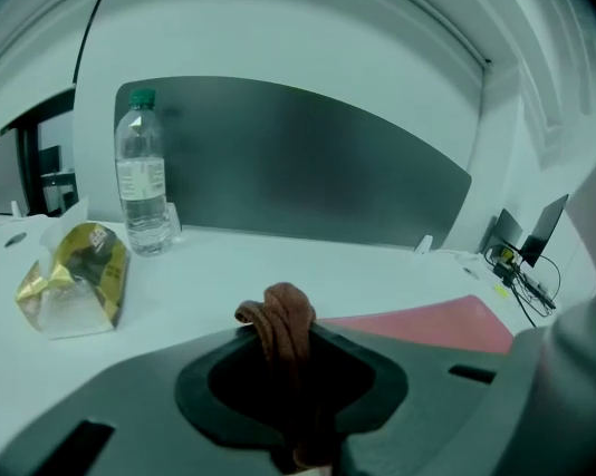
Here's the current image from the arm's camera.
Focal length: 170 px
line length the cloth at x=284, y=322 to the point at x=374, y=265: 0.267 metres
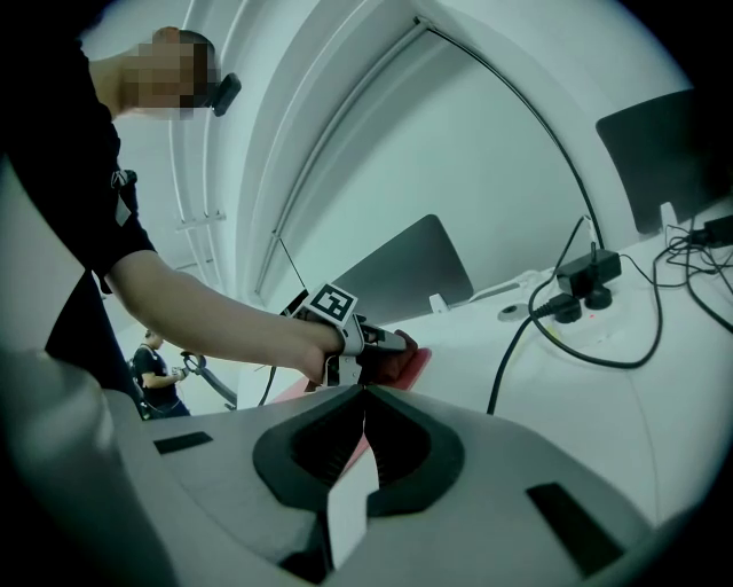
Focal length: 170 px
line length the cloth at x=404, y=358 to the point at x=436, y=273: 0.248 metres
